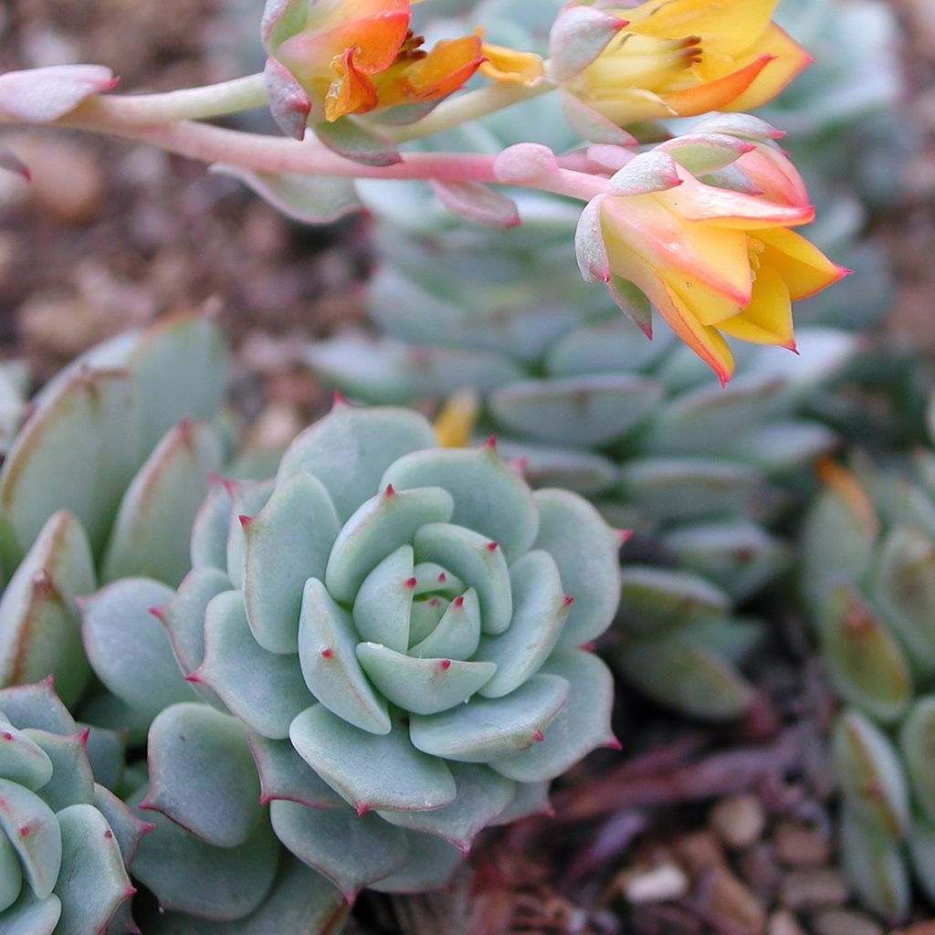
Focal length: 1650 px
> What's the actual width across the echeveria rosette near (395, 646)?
0.054 meters
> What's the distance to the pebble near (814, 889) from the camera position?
0.237 meters
